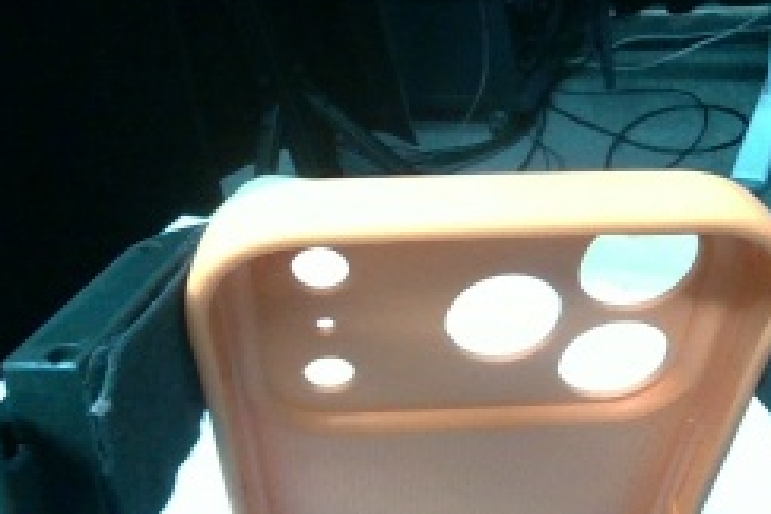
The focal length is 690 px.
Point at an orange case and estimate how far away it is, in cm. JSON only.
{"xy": [452, 483], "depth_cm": 10.8}
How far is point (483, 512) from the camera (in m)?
0.114
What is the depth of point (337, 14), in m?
1.447
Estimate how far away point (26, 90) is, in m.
1.095
